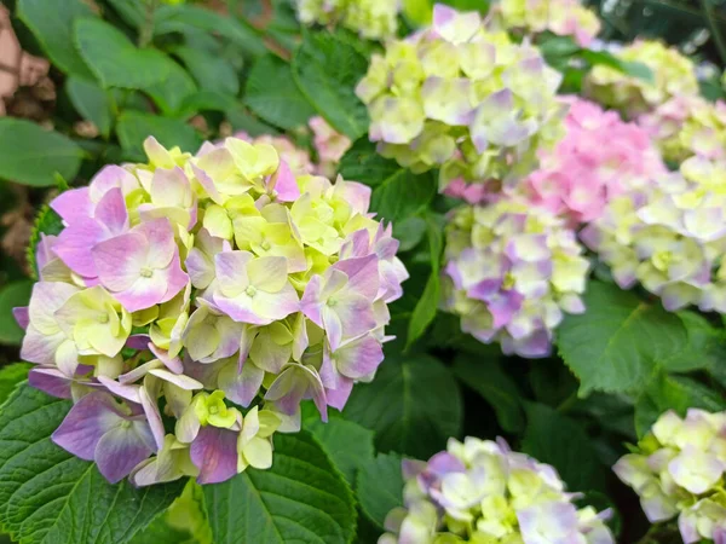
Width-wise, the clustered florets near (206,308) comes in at 15 cm.
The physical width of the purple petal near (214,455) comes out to 2 cm.
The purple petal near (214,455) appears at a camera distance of 41 cm.
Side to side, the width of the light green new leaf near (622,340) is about 8 cm.
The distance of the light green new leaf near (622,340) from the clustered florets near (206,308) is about 30 cm.
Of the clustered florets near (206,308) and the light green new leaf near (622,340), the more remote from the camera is the light green new leaf.
